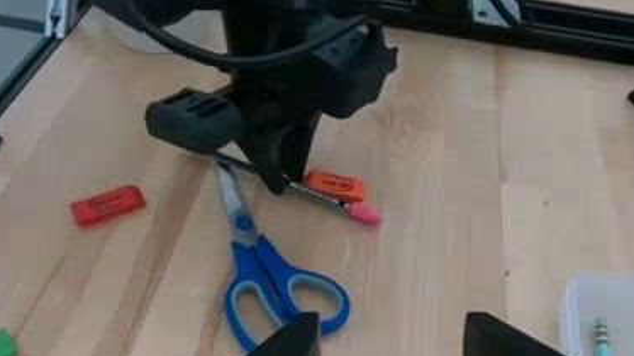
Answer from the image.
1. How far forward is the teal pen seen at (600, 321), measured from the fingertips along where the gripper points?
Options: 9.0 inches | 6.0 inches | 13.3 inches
9.0 inches
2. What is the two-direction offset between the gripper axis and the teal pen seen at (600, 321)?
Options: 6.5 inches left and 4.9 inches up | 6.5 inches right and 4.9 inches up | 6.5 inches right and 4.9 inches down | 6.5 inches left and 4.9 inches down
6.5 inches right and 4.9 inches down
